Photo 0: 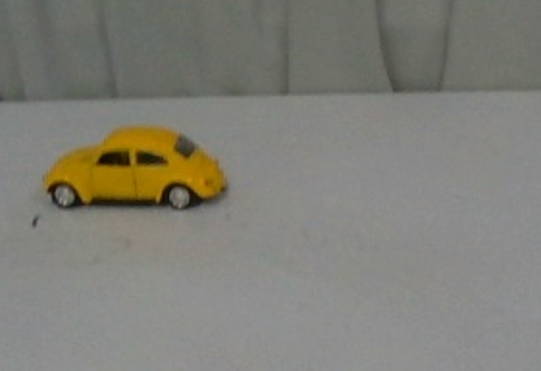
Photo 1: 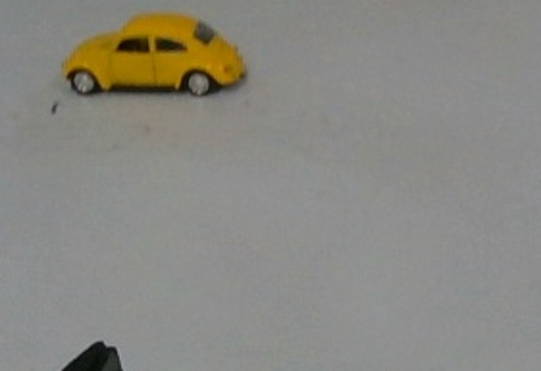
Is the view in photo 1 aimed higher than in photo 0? No.
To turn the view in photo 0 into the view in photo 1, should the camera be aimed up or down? Down.
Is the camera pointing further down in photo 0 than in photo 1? No.
